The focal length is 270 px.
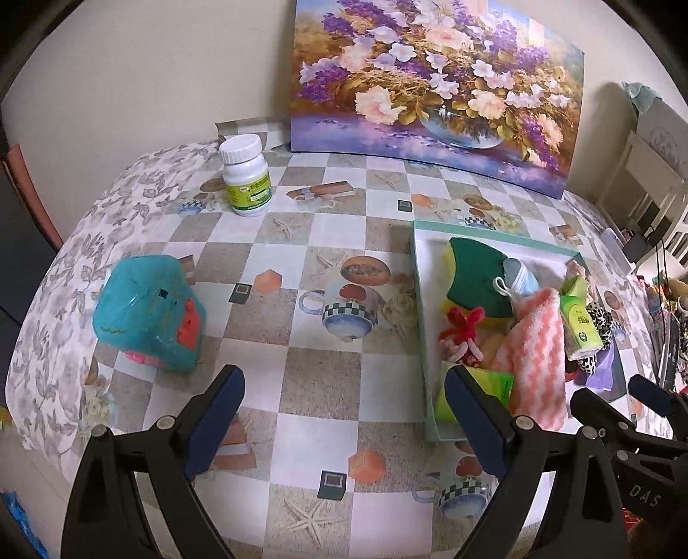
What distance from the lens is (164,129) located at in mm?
457

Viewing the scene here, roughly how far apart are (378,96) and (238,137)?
0.256m

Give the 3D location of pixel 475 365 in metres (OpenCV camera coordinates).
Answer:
(0.116, 0.061, 0.204)

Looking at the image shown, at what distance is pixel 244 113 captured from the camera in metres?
0.454

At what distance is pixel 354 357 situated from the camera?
230 millimetres

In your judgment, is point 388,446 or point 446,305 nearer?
point 388,446

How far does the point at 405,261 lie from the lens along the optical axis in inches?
11.56

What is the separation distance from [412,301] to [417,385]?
87mm

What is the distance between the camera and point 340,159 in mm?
417

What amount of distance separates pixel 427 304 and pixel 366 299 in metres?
0.063

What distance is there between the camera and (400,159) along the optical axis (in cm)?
42.9

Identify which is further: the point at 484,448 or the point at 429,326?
the point at 429,326

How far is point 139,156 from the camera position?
49.4 centimetres

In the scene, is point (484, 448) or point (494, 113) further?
point (494, 113)

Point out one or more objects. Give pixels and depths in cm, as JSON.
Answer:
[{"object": "flower painting", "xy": [430, 86], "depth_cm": 33.0}, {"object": "white pill bottle", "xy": [247, 176], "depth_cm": 27.7}, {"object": "tray", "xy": [419, 301], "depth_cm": 23.2}, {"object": "teal toy box", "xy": [151, 314], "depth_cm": 14.9}]

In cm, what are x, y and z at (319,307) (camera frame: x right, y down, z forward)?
(-2.3, 1.1, 25.7)

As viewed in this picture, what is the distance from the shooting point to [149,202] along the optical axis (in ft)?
1.182

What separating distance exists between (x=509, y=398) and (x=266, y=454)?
0.203 m
